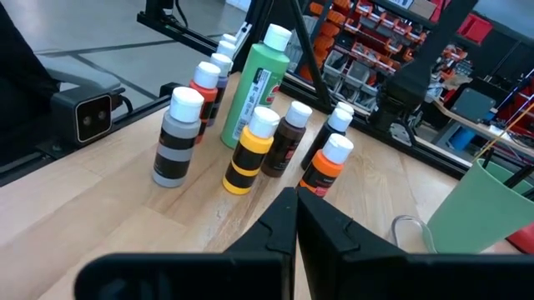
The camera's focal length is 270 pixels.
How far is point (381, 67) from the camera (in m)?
2.060
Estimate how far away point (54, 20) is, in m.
2.392
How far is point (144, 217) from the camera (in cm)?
23.6
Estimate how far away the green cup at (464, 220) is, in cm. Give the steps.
Real span ≈ 11.7 cm
Edges: (433, 244), (508, 188)
Span in pixels = √((508 − 433)² + (244 − 188)²) = 94 px
Distance from the camera = focal length × real span ÷ span in pixels = 270 × 11.7 ÷ 94 = 33.6 cm
